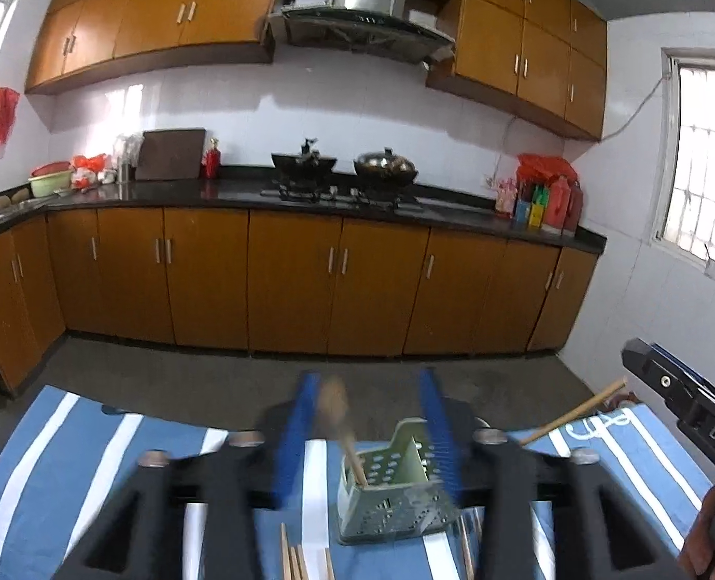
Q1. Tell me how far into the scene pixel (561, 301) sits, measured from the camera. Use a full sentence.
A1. The distance from the camera to pixel (561, 301) is 5.3 ft.

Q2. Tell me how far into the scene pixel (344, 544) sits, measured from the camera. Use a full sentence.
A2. The distance from the camera to pixel (344, 544) is 0.8 ft.

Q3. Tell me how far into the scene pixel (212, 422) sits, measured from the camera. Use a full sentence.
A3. The distance from the camera to pixel (212, 422) is 3.5 ft.

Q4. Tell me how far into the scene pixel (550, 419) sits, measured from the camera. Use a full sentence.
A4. The distance from the camera to pixel (550, 419) is 4.2 ft.

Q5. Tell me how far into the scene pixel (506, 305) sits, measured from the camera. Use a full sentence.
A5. The distance from the camera to pixel (506, 305) is 5.1 ft.

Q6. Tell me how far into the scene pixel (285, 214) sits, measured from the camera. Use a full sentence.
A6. The distance from the camera to pixel (285, 214) is 4.0 ft.

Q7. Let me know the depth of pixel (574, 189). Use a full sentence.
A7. The camera depth at pixel (574, 189) is 5.2 ft.

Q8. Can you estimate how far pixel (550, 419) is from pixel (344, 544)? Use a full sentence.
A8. The estimated distance from pixel (550, 419) to pixel (344, 544) is 4.8 ft.

